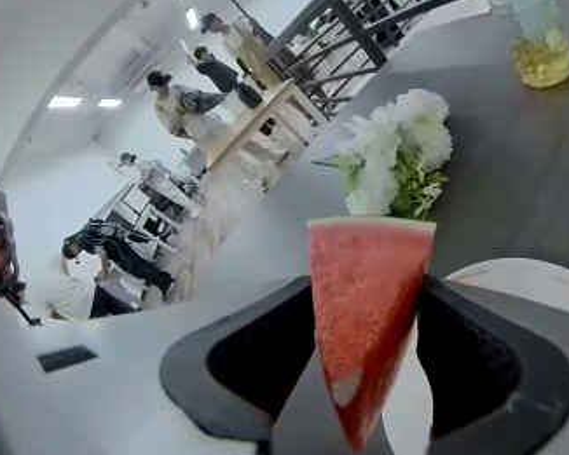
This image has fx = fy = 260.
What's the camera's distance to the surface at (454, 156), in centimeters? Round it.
Maybe 21 centimeters.
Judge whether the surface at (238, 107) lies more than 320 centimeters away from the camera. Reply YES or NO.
NO
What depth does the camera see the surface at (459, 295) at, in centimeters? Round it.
About 8 centimeters.
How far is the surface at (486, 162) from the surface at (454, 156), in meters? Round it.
About 0.04 meters apart.
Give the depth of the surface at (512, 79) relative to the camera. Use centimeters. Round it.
Depth: 18 centimeters.
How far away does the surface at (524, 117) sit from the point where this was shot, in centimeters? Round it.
It's roughly 16 centimeters from the lens.
